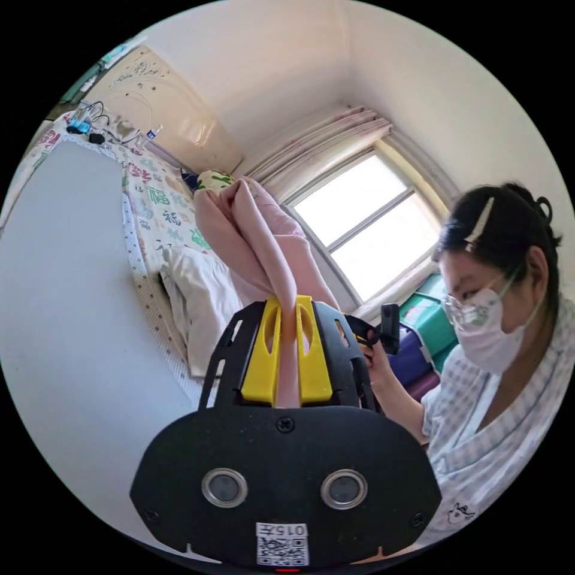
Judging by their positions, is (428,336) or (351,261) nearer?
(428,336)

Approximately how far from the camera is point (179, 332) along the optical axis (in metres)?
0.414

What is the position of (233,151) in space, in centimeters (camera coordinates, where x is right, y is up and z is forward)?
(-70.5, 176.7, 161.1)

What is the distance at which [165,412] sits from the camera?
0.769 feet

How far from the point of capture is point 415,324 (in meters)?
1.033

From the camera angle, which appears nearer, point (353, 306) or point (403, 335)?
point (403, 335)

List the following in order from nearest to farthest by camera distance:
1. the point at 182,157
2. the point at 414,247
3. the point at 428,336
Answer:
the point at 428,336 < the point at 182,157 < the point at 414,247

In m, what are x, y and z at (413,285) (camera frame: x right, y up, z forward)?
(1.183, 0.065, 1.345)

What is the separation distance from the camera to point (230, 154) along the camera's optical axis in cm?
161.5

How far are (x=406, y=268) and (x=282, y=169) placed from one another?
1.842 metres

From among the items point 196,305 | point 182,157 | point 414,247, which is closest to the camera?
point 196,305

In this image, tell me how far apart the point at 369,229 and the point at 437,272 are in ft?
3.016

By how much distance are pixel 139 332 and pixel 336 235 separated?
6.629 ft

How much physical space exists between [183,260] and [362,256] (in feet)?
6.122

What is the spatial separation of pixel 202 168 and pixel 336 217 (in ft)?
5.769

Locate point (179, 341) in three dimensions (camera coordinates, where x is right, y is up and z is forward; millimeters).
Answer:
(-304, -135, 396)

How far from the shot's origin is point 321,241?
1.967 meters

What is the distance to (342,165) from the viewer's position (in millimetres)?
1793

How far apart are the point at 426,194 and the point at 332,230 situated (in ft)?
4.766

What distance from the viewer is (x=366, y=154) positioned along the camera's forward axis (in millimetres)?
1721

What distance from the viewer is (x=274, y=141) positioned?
1.640m

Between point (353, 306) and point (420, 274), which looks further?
point (353, 306)

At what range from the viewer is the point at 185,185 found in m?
1.142
